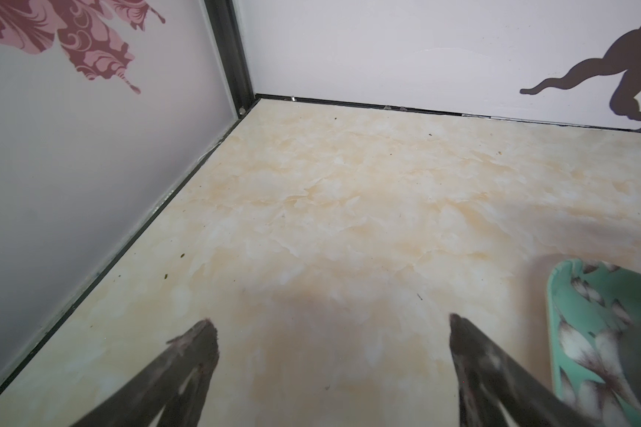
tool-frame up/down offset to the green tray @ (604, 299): Down by 6.4 cm
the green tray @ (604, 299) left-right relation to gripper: Right
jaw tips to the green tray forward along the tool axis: 7.3 cm
